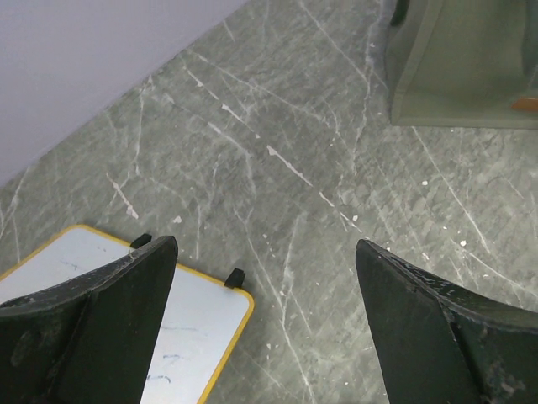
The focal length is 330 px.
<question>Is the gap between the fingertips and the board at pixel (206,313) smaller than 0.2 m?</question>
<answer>Nope.</answer>
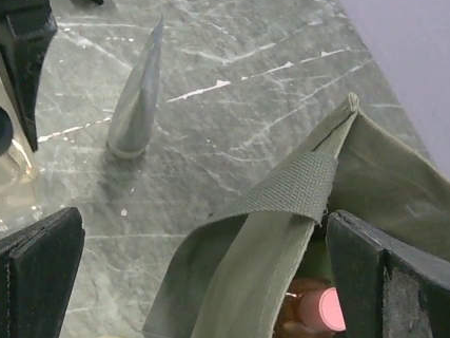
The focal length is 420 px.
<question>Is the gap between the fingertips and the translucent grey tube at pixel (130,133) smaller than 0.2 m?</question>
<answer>Nope.</answer>
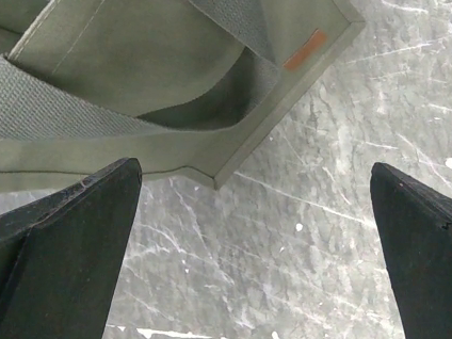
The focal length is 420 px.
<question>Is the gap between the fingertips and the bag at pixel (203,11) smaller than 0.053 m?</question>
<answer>Nope.</answer>
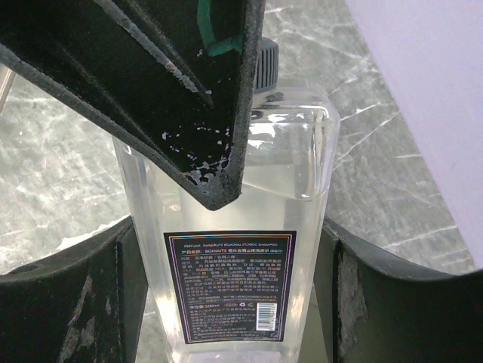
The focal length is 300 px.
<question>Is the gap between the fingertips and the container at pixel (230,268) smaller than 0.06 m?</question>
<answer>Yep.</answer>
